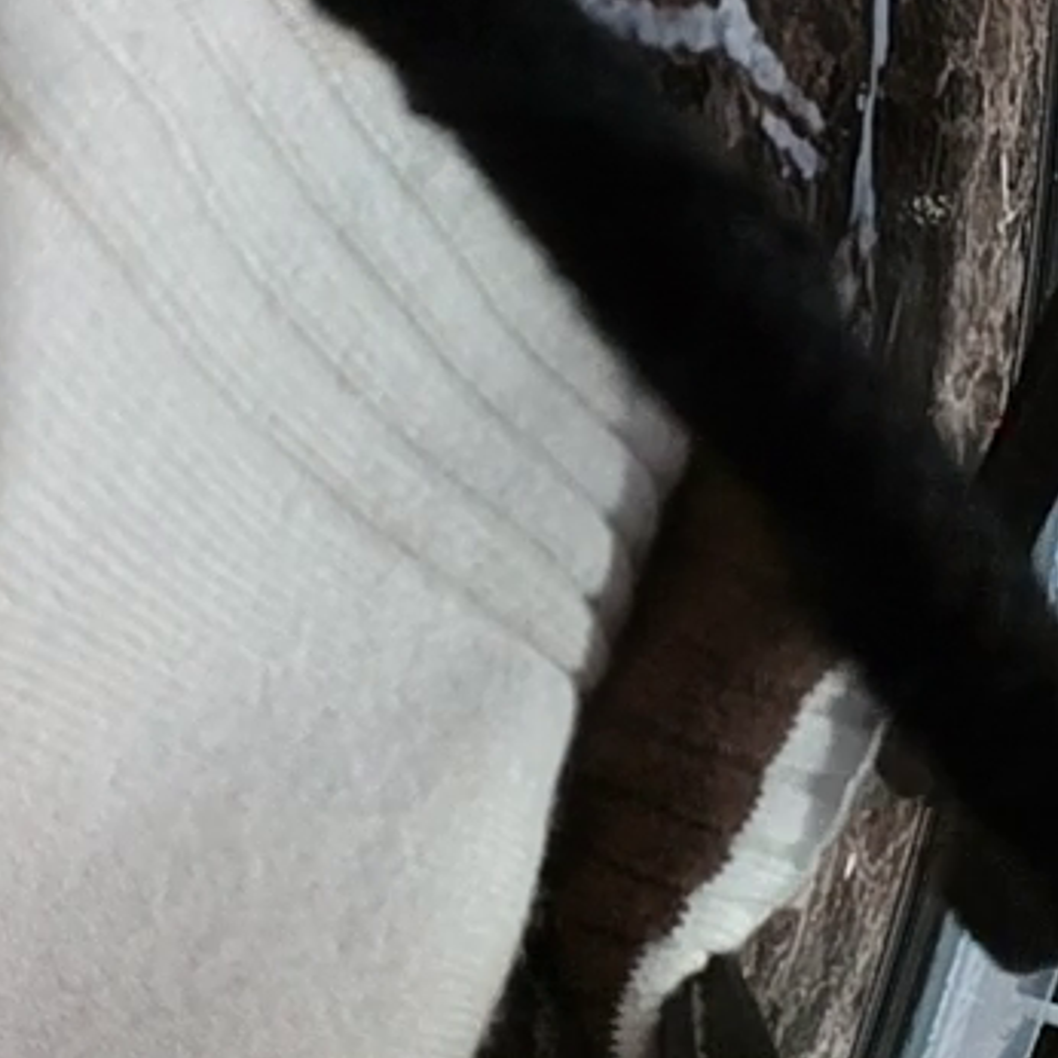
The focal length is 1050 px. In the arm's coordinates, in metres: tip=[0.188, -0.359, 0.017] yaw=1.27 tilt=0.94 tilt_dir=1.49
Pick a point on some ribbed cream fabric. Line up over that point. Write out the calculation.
Ribbed cream fabric: pixel (151, 484)
Spot straight below the gripper: (572, 951)
Error right in the picture ≈ -0.036 m
Error up in the picture ≈ 0.058 m
Picture right, in the arm's axes = (cos(yaw), sin(yaw)) = (cos(1.27), sin(1.27)) = (0.296, 0.955)
Picture up, in the arm's axes = (-sin(yaw), cos(yaw)) = (-0.955, 0.296)
Move = error right × picture right + error up × picture up = -0.036 × (0.296, 0.955) + 0.058 × (-0.955, 0.296) = (-0.066, -0.017) m
Target = tip + move = (0.188, -0.359) + (-0.066, -0.017) = (0.122, -0.376) m
Length of the move = √((-0.066)² + (-0.017)²) = 0.068 m
Lined up before the move (within 0.02 m)? 0.068 ≥ 0.02, so no
